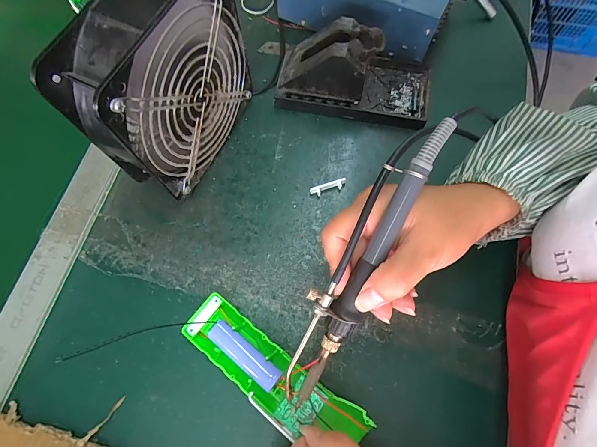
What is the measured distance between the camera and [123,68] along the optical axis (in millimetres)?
198

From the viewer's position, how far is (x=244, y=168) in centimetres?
33.8

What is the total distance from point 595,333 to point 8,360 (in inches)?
16.86

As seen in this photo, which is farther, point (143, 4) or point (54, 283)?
point (54, 283)

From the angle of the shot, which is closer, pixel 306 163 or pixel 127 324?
pixel 127 324

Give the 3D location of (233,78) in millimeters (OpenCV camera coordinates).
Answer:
(-60, -135, 307)

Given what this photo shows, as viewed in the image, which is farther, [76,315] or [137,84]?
[76,315]

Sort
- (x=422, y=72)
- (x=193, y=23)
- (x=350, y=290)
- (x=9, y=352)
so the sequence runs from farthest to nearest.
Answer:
(x=422, y=72) → (x=9, y=352) → (x=193, y=23) → (x=350, y=290)

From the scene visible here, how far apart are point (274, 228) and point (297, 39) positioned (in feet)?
0.790

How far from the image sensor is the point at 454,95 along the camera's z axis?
474 millimetres

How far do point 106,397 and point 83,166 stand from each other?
221 mm

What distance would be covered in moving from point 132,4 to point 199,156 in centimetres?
12.7

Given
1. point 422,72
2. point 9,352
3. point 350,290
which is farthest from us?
point 422,72

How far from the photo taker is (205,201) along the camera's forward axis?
0.326 metres

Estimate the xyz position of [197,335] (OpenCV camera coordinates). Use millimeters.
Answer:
(-84, 93, 274)

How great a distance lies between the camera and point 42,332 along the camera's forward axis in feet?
0.943

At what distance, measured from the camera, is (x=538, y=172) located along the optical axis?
0.742 feet

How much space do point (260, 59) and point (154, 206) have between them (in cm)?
20.8

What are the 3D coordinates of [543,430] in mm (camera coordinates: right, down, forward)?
(146, 123, 197)

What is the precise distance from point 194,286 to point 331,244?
154mm

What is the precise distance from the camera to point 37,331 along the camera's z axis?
28.8 centimetres

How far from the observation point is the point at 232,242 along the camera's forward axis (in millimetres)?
314

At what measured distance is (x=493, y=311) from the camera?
0.294 meters
